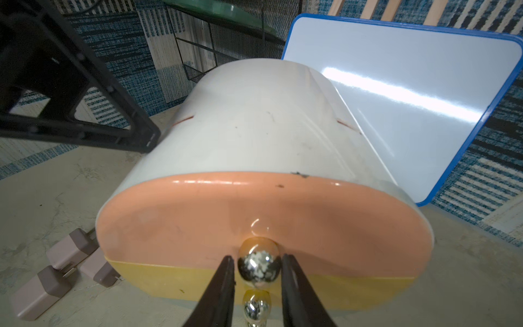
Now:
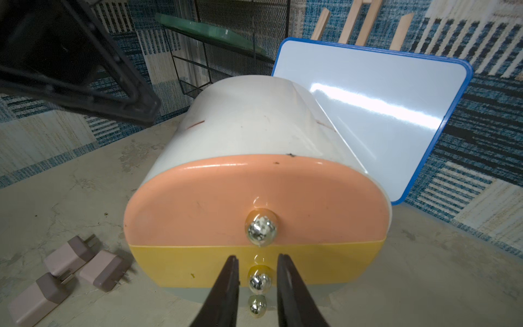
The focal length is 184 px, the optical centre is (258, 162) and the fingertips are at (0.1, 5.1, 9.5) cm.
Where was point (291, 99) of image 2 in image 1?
[304, 91]
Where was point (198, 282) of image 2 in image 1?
[188, 296]
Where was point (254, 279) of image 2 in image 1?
[249, 306]
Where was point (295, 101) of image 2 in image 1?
[310, 94]
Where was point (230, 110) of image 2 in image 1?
[226, 105]
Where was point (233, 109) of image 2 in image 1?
[230, 105]
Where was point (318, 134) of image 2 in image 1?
[339, 140]
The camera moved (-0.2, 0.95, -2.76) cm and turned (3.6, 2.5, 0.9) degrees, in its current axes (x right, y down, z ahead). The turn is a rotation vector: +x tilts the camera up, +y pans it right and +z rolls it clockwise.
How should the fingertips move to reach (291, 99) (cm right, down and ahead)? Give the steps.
Same point in image 1: (304, 91)
Lens distortion: small
Corrected for the turn = (304, 91) rotated by (-3.6, -2.5, -0.9) degrees = (294, 104)
Parallax in y = 104 - 99 = 5 px, too small to triangulate
Depth ≈ 19.1 cm
Right of the camera ≈ 3.4 cm
Down from the camera ≈ -6.0 cm
Offset = (right, down, depth) - fingertips = (3.4, -6.0, 19.1) - (0.1, 5.1, 9.5) = (3.3, -11.1, 9.6) cm
Between the fingers? no
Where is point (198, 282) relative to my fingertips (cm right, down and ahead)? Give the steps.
Same point in image 1: (188, 296)
Lens distortion: small
Corrected for the turn = (188, 296) rotated by (-3.6, -2.5, -0.9) degrees = (177, 319)
Parallax in y = 319 - 282 = 37 px
Pixels from centre = 319 - 162 = 157 px
Depth = (focal length · move down - pixels from centre · move ahead) / parallax = (184 · 0.95 - 157 · (-2.76)) / 37 = (174.8 - (-433.32)) / 37 = 608.12 / 37 = 16.4 cm
Right of the camera ≈ -5.4 cm
Down from the camera ≈ 10.0 cm
Offset = (right, down, depth) - fingertips = (-5.4, 10.0, 16.4) - (0.1, 5.1, 9.5) = (-5.5, 4.9, 6.9) cm
Between the fingers? no
